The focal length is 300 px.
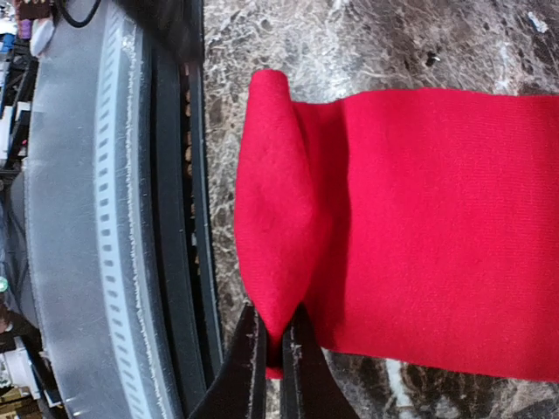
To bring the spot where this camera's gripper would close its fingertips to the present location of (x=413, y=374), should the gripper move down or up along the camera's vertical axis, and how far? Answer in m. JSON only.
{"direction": "down", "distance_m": 0.024}

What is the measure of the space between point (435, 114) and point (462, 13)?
0.04 metres

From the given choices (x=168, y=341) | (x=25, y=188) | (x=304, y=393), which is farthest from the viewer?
(x=25, y=188)

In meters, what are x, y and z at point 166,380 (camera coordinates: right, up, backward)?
(-0.065, -0.106, -0.158)

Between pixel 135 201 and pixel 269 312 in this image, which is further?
pixel 135 201

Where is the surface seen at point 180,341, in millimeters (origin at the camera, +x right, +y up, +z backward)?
(-49, -72, -148)

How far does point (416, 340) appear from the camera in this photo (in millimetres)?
73

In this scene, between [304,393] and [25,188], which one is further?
[25,188]

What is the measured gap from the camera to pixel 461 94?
6.7 centimetres

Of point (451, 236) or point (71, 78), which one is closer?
point (451, 236)

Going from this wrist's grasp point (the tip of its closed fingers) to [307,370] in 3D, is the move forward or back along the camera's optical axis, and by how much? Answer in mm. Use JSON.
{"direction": "back", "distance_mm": 31}

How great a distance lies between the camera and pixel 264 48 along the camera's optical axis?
0.363ft

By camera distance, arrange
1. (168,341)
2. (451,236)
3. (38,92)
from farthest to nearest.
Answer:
(38,92) → (168,341) → (451,236)

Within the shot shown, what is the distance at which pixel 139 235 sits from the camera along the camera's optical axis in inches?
6.43

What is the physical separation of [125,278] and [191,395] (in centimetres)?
8.4

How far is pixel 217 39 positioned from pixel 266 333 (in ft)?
0.42

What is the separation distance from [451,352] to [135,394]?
217 mm

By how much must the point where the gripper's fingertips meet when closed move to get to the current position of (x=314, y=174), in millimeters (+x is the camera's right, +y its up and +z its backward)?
(12, 40, -5)

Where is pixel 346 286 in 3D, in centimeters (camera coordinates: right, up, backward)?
(2.2, -2.3, -8.5)

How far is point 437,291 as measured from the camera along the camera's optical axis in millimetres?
70

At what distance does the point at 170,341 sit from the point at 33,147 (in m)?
0.45

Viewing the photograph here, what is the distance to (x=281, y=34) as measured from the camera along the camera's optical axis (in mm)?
106

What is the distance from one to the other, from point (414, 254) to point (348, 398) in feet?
0.20

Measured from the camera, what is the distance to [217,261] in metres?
0.13

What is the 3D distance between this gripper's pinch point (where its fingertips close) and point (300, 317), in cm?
1.5

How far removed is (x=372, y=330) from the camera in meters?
0.08

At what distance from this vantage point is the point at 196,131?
0.441 ft
